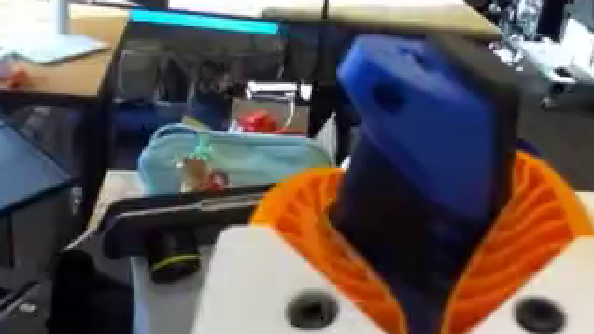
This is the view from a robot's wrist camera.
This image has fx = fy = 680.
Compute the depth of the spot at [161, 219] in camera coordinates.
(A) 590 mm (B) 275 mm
B
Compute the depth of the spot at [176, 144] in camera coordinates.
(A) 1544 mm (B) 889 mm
B
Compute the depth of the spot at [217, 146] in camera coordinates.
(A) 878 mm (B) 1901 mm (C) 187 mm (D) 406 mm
A
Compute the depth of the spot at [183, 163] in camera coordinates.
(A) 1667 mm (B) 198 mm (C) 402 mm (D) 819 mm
D
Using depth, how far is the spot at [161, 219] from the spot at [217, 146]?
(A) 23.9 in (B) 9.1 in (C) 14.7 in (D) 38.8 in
A
